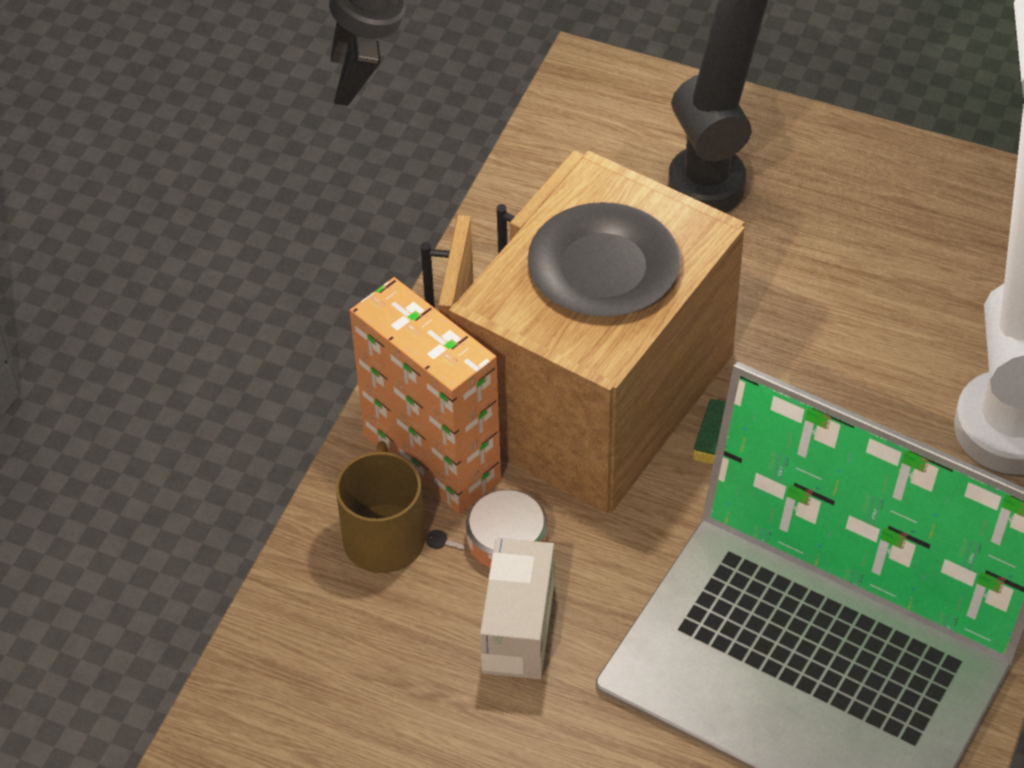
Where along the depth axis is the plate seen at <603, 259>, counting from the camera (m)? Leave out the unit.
2.37
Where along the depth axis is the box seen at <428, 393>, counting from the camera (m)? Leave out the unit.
2.32
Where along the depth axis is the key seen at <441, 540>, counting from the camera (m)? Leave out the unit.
2.42
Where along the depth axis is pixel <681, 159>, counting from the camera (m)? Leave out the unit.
2.71
